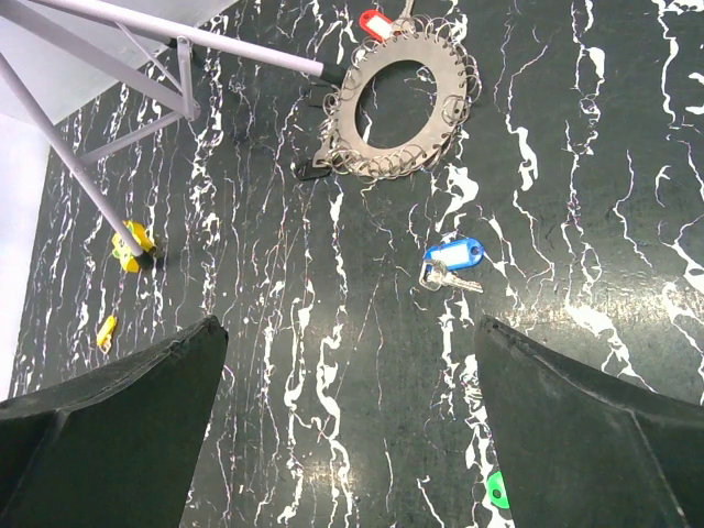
> left or right for the blue key at (460, 253)
Right
> If the hand keeps moving straight where it points, how far until the fingertips are level with the blue key at (460, 253)?
Approx. 0.147 metres
